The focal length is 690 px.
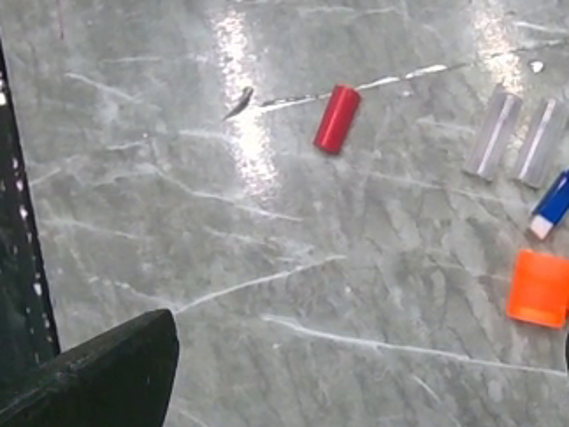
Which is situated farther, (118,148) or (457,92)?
(118,148)

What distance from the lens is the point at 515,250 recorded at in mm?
308

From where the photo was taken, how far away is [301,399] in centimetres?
32.9

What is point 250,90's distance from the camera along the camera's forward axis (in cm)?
34.2

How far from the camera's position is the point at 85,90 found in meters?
0.362

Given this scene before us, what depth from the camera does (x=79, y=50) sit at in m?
0.363

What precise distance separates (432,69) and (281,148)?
81 mm

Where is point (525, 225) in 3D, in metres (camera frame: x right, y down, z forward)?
(0.111, 0.005, 0.307)

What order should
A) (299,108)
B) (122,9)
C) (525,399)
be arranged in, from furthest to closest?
(122,9) → (299,108) → (525,399)

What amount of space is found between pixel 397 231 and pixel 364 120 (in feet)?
0.179

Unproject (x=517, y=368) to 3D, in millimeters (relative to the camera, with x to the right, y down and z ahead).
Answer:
(107, 71, 305)

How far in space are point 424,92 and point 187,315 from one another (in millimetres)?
156

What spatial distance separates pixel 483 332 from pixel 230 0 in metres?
0.200

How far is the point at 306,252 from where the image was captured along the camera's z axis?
331 mm

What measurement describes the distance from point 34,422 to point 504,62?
273 millimetres

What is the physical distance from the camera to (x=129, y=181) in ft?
1.162

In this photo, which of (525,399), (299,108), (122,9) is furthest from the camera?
(122,9)

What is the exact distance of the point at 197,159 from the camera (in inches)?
13.64

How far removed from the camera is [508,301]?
30.0cm

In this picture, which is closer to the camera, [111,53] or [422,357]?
[422,357]

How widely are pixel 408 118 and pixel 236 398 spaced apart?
157 millimetres

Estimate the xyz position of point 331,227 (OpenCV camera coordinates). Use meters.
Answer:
(0.023, 0.007, 0.329)
